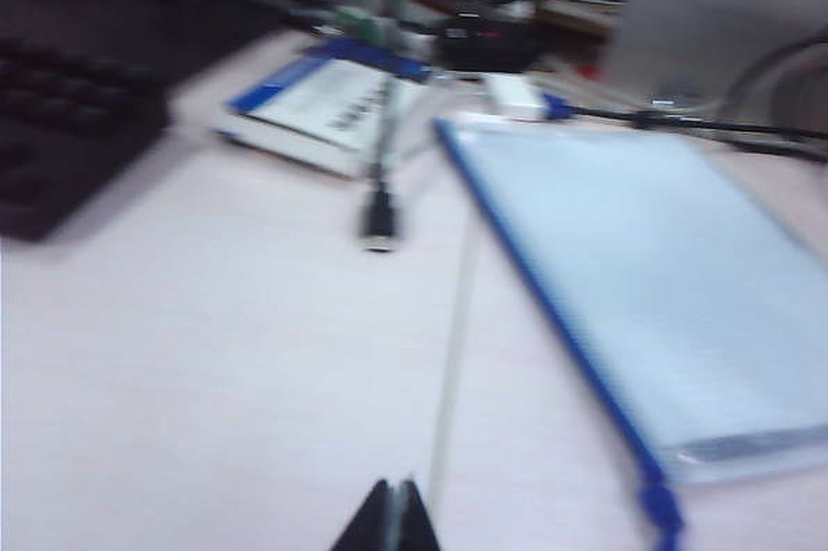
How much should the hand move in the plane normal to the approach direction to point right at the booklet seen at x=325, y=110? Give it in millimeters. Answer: 83 to the left and 45 down
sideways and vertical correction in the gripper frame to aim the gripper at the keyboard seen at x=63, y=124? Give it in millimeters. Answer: 195 to the left and 22 down
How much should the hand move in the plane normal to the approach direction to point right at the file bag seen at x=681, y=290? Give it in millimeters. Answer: 144 to the right and 130 down
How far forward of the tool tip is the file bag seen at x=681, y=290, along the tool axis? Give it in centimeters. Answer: 26.3
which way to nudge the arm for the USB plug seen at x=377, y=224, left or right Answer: left
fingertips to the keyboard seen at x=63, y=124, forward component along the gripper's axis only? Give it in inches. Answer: 9.9
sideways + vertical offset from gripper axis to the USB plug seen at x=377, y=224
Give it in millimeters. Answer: 38 to the left and 80 down
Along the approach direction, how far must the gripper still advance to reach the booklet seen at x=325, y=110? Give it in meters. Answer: 0.355
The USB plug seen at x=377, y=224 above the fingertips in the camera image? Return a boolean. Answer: True
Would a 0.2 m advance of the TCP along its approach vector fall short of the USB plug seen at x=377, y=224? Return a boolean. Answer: True
